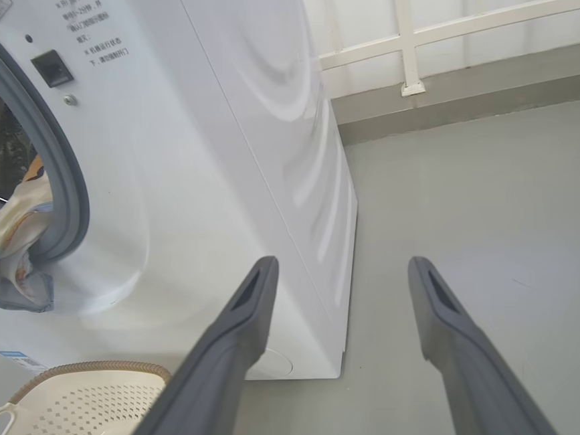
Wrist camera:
What's the distance from my viewpoint to the point at column 199, row 236, in mm? No need to be exact.
291 mm
What's the camera's distance to the point at column 216, row 94, in mm? No need to be exact.
243 mm
How far from the camera would you say the point at column 106, row 34 is, in mm? No need to be exact.
195 mm
From where this photo was taken, how far away is the point at column 169, row 221, in mm? No need to be exact.
285 mm
Which one is closer to the lens, the point at column 402, row 104 or the point at column 476, row 390, in this image?
The point at column 476, row 390
